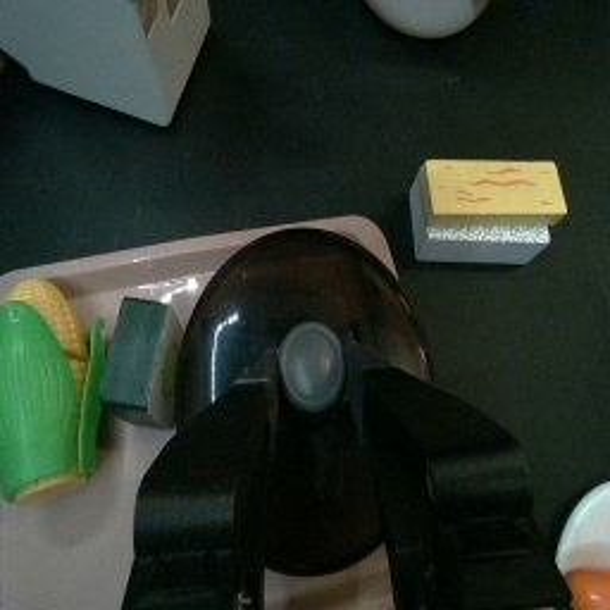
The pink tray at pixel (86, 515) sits 7 inches from the camera.
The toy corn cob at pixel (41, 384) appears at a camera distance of 6 inches.
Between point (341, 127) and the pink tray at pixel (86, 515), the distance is 9 inches.
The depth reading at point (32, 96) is 10 inches.
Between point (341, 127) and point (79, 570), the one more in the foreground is point (79, 570).
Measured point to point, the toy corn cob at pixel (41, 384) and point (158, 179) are 5 inches apart.
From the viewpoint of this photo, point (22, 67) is 10 inches away.
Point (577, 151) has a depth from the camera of 10 inches.
